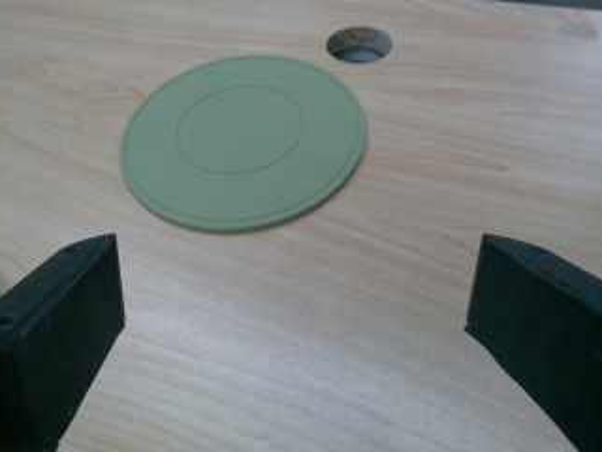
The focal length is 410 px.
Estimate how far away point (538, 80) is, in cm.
27.0
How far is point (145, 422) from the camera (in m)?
0.176
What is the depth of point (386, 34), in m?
0.317
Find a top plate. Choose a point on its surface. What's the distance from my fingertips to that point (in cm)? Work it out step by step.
Where the fingertips would meet: at (293, 249), depth: about 11.2 cm
Top plate: at (243, 136), depth: about 26.6 cm
Forward = object depth - fingertip depth = 26.6 - 11.2 = 15.4 cm
Right of the fingertips: about -2.0 cm
Down from the fingertips: about -6.4 cm
Total distance = sqrt(forward^2 + right^2 + down^2) = sqrt(15.4^2 + (-2.0)^2 + (-6.4)^2) = 16.8 cm
